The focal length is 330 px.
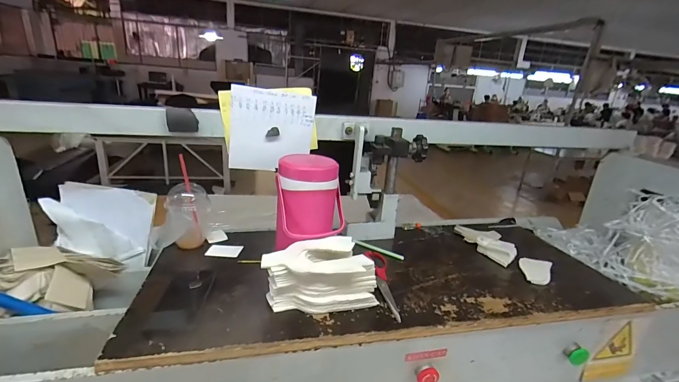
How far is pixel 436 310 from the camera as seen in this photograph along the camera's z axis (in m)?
0.608

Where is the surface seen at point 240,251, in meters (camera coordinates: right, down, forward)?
(-0.232, 0.141, 0.774)

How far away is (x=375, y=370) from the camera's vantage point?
0.671m

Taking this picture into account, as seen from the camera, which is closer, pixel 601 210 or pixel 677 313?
pixel 677 313

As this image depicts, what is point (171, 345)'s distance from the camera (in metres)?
0.490

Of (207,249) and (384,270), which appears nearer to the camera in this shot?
(384,270)

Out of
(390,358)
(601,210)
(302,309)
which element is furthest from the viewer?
(601,210)

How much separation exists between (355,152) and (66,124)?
0.630 m

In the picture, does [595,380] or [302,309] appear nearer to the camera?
[302,309]

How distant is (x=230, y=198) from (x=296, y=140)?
46.10 inches

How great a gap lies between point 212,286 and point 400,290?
364 mm

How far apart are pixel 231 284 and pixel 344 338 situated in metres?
0.247

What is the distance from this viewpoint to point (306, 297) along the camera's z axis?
1.883 ft

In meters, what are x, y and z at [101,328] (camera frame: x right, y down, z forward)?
(-0.421, 0.243, 0.588)

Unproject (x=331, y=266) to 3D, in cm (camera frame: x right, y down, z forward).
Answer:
(-1.3, 12.9, 57.0)

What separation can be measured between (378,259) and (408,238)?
209 millimetres

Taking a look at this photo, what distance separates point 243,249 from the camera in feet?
2.570

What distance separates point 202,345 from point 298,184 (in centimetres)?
30.8

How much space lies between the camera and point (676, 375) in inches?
29.65

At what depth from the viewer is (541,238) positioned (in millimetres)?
970

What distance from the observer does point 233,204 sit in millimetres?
1865

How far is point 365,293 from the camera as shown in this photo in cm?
59.3

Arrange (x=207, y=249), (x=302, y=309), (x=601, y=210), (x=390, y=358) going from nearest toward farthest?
1. (x=302, y=309)
2. (x=390, y=358)
3. (x=207, y=249)
4. (x=601, y=210)
